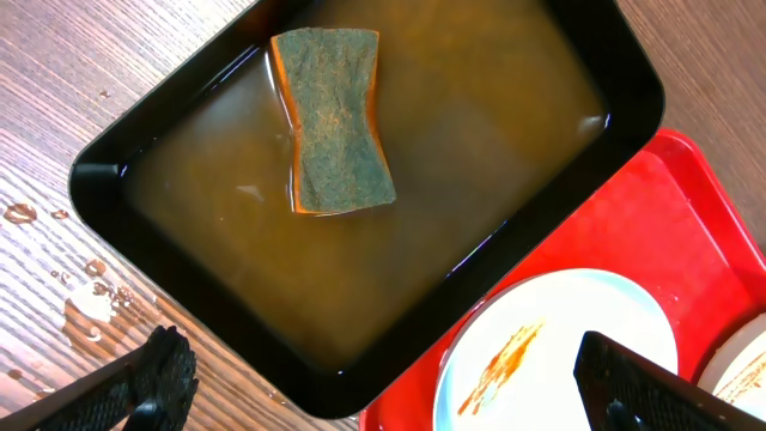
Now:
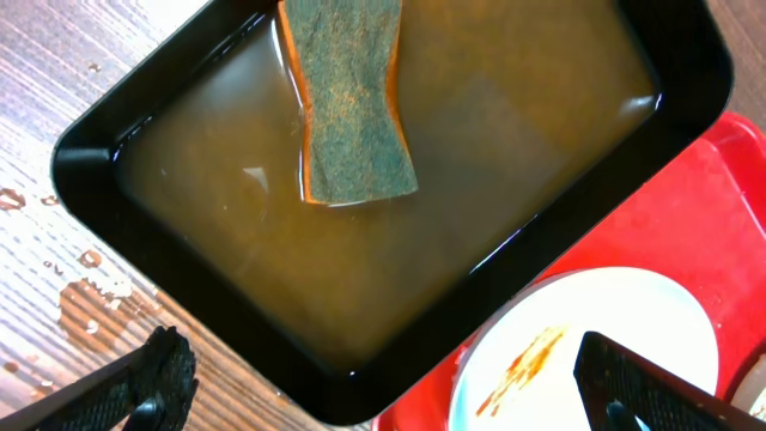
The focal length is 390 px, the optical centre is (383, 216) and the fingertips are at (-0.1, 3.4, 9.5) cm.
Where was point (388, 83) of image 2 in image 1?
[368, 106]
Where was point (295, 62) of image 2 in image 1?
[285, 88]
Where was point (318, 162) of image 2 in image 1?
[307, 175]
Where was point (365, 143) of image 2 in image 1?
[349, 158]
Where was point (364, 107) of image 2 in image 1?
[347, 127]
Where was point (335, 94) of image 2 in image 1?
[322, 116]
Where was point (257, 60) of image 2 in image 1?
[251, 87]
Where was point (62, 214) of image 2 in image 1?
[71, 227]
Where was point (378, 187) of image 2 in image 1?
[361, 197]
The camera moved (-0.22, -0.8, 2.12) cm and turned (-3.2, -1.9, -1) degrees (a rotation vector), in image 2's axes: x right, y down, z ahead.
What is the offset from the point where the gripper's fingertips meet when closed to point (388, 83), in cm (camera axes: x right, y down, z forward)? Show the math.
Match in image 1: (368, 106)
Lens distortion: small
With the camera's turn undone = (368, 106) rotated by (3.2, 1.9, 1) degrees = (383, 82)
Disparity in x = 383 - 388 = -5 px, too small to triangulate
Depth by eye ≈ 17.5 cm
Right of the camera = (x - centre x) · depth / focal length = (388 - 383) · 17.5 / 390 = 0.2 cm
Down from the camera = (y - centre y) · depth / focal length = (83 - 216) · 17.5 / 390 = -6.0 cm
From the fingertips = (right, down, depth) - fingertips = (0.2, -6.0, 17.5) - (-0.1, 3.4, 9.5) = (0.3, -9.4, 8.0) cm
Between the fingers? no
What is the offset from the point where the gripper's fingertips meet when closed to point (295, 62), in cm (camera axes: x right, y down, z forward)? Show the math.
Match in image 1: (285, 88)
Lens distortion: small
With the camera's turn undone = (285, 88) rotated by (3.2, 1.9, 1) degrees = (299, 63)
Disparity in x = 299 - 295 = 4 px, too small to triangulate
Depth by eye ≈ 17.0 cm
Right of the camera = (x - centre x) · depth / focal length = (295 - 383) · 17.0 / 390 = -3.8 cm
Down from the camera = (y - centre y) · depth / focal length = (62 - 216) · 17.0 / 390 = -6.7 cm
From the fingertips = (right, down, depth) - fingertips = (-3.8, -6.7, 17.0) - (-0.1, 3.4, 9.5) = (-3.7, -10.1, 7.5) cm
Between the fingers? no
